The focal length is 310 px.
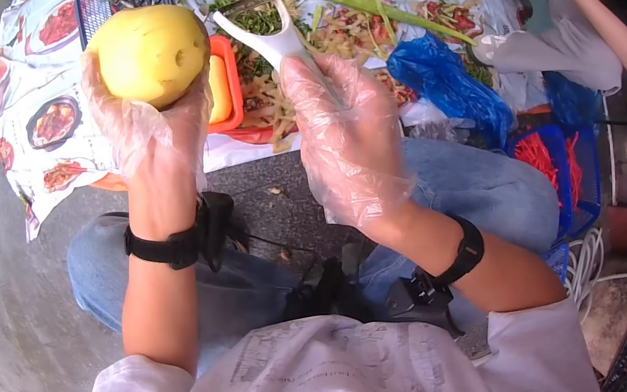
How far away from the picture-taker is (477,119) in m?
0.733

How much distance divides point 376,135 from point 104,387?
1.120 feet

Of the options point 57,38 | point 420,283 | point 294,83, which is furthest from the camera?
point 57,38

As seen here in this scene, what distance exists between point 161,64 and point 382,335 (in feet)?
1.211

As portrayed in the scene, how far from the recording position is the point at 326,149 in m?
0.189

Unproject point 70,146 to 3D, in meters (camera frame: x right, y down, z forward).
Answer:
(-0.675, -0.156, 0.658)

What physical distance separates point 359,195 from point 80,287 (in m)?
0.316

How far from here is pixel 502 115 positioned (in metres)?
0.663

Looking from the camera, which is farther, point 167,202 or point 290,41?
point 167,202

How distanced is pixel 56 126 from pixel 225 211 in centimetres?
79.0

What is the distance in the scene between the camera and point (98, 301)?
27.0 cm

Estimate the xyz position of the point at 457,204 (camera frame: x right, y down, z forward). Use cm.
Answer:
(17.3, 0.7, 33.6)

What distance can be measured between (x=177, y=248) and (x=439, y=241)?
8.48 inches

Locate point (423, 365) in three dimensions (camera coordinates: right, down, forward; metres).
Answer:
(0.113, 0.159, 0.250)

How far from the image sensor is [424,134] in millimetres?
749

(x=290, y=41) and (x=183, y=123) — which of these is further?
(x=183, y=123)

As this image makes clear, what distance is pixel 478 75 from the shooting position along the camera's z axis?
743mm

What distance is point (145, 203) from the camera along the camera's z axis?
0.224 meters

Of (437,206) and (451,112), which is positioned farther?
(451,112)

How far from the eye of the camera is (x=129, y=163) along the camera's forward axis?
0.213 metres

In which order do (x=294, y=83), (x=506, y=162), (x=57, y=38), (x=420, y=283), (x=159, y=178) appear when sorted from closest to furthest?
(x=294, y=83) < (x=159, y=178) < (x=420, y=283) < (x=506, y=162) < (x=57, y=38)

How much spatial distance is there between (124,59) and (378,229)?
23.4 cm

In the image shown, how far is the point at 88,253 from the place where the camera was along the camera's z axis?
263 millimetres
